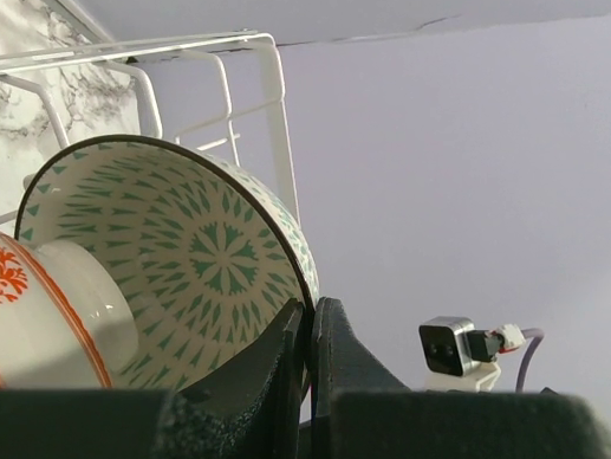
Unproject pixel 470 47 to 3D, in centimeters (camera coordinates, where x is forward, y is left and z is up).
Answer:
(65.4, -23.6, 25.8)

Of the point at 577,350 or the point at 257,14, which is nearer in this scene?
the point at 257,14

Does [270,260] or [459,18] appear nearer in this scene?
[270,260]

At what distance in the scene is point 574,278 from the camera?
63.0cm

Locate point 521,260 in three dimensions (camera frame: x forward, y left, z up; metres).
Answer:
(0.638, -0.307, -0.044)

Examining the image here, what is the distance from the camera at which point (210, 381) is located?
8.2 cm

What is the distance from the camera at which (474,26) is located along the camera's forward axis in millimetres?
652

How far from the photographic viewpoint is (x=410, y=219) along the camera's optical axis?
65.5 cm

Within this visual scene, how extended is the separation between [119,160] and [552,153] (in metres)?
0.64

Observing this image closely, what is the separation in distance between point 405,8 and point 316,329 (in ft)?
1.93

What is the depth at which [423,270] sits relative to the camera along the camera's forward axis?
2.135 ft

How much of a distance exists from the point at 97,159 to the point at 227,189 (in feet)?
0.14

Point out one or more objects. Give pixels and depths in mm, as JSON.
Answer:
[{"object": "teal-patterned bowl", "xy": [176, 257], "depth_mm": 189}, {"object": "orange bowl", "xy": [12, 305], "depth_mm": 112}]

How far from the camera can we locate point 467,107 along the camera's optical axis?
65.3 cm

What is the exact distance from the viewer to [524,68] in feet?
2.12

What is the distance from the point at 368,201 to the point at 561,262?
0.29 metres

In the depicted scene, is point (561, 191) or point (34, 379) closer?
point (34, 379)

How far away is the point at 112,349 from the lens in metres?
0.14
